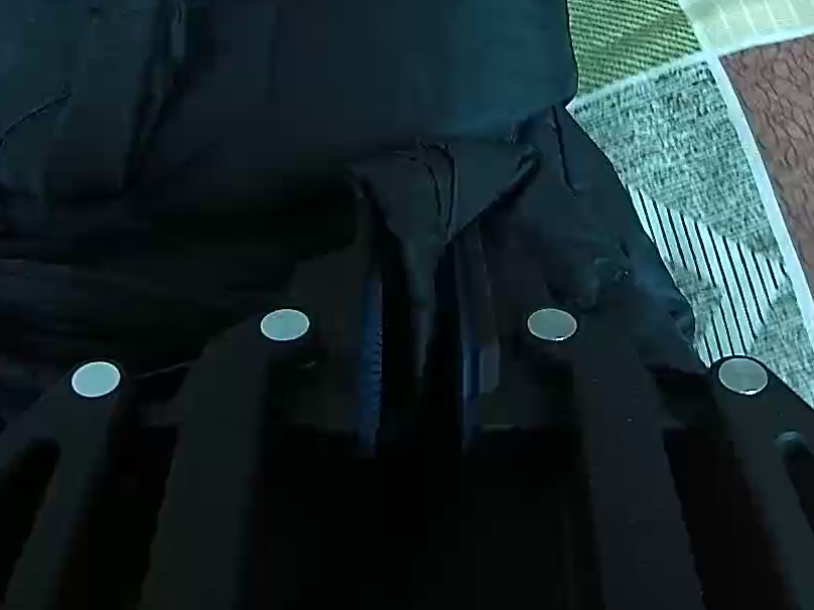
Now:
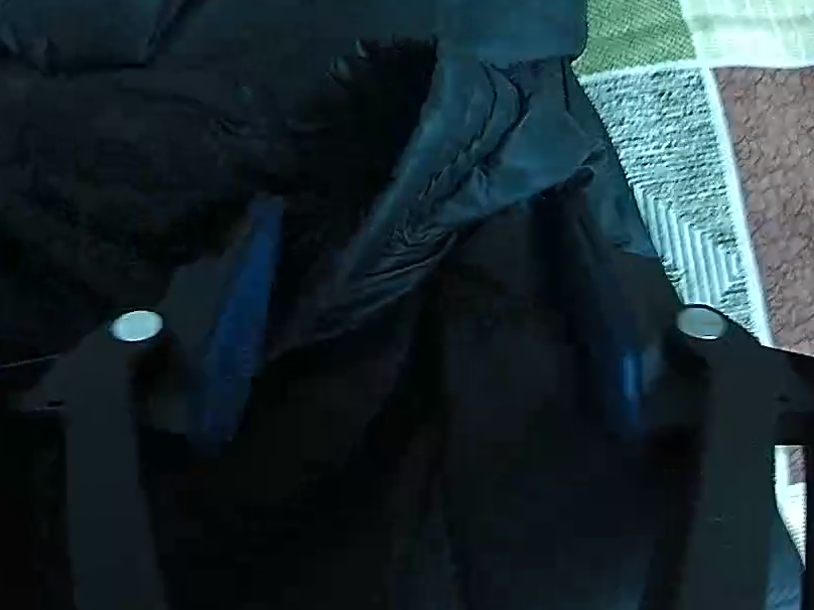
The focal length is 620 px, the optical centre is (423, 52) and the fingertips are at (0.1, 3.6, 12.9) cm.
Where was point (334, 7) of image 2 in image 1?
[302, 96]
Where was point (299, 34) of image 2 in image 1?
[270, 132]
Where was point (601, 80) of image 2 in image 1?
[603, 95]
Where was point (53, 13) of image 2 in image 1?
[44, 146]
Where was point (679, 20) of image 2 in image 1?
[677, 11]
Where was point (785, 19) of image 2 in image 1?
out of view
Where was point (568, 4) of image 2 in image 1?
[544, 47]
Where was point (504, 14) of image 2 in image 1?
[473, 76]
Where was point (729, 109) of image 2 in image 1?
[747, 98]
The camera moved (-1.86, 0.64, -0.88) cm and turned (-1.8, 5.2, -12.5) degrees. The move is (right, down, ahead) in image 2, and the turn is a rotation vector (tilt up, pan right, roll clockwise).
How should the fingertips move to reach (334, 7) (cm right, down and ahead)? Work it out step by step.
Same point in image 1: (302, 96)
Lens distortion: small
With the camera's turn undone = (302, 96) rotated by (1.8, -5.2, 12.5) degrees = (238, 43)
Disparity in x = 238 - 334 = -96 px
Pixels from centre = 238 - 423 = -185 px
Depth = (focal length * move right - pixels from centre * move ahead) / disparity = (620 * (-1.86) - (-185) * (-0.88)) / (-96) = (-1153.2 - 162.8) / (-96) = -1316 / (-96) = 13.7 cm
Right of the camera = (x - centre x) * depth / focal length = (334 - 423) * 13.7 / 620 = -2.0 cm
Down from the camera = (y - centre y) * depth / focal length = (7 - 52) * 13.7 / 620 = -1.0 cm
From the fingertips = (right, down, depth) - fingertips = (-2.0, -1.0, 13.7) - (0.1, 3.6, 12.9) = (-2.1, -4.6, 0.8) cm
If I closed now, would that point be between the fingertips? no
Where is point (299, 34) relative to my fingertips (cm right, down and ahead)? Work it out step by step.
Same point in image 1: (270, 132)
Lens distortion: small
With the camera's turn undone = (270, 132) rotated by (1.8, -5.2, 12.5) degrees = (198, 72)
Disparity in x = 198 - 299 = -101 px
Pixels from centre = 198 - 423 = -225 px
Depth = (focal length * move right - pixels from centre * move ahead) / disparity = (620 * (-1.86) - (-225) * (-0.88)) / (-101) = (-1153.2 - 198) / (-101) = -1351.2 / (-101) = 13.4 cm
Right of the camera = (x - centre x) * depth / focal length = (299 - 423) * 13.4 / 620 = -2.7 cm
Down from the camera = (y - centre y) * depth / focal length = (34 - 52) * 13.4 / 620 = -0.4 cm
From the fingertips = (right, down, depth) - fingertips = (-2.7, -0.4, 13.4) - (0.1, 3.6, 12.9) = (-2.8, -4.0, 0.5) cm
If I closed now, would that point be between the fingertips? no
